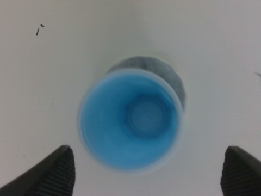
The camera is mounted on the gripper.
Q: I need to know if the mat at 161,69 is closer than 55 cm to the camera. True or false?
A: True.
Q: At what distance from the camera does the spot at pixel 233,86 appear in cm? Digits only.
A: 22.4
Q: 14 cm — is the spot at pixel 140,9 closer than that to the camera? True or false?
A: False.
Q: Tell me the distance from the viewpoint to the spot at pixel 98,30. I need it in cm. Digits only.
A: 24.6
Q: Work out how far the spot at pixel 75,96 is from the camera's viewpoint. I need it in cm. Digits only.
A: 25.0
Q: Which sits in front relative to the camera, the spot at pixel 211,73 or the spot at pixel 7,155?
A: spot at pixel 211,73
